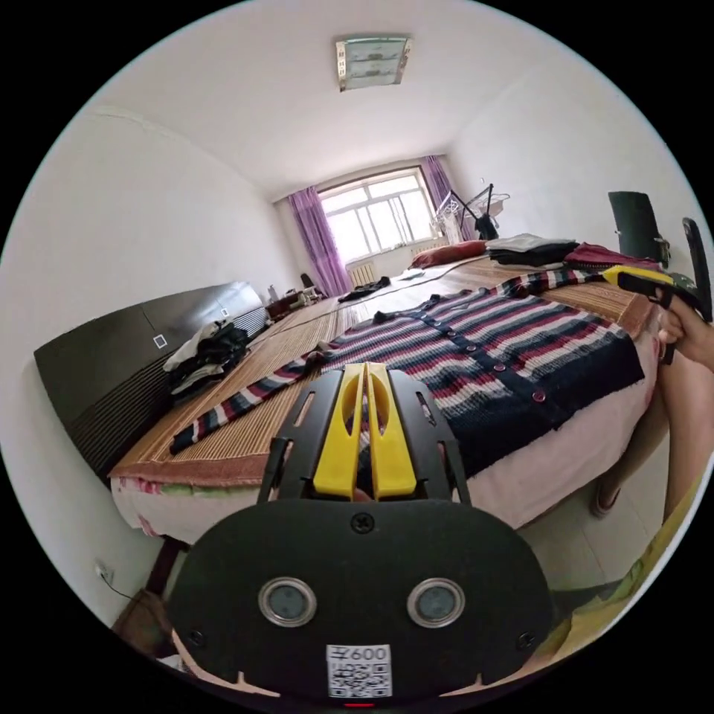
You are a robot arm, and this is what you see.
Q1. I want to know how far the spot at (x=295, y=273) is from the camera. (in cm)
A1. 427.1 cm

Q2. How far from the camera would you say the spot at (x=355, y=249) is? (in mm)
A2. 4451 mm

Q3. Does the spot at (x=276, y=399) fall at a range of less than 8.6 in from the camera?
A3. No

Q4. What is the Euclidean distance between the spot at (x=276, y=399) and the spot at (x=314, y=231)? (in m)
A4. 4.696 m

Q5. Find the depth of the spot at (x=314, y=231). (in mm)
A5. 4060 mm

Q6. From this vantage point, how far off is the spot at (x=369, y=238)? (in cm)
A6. 434.4 cm

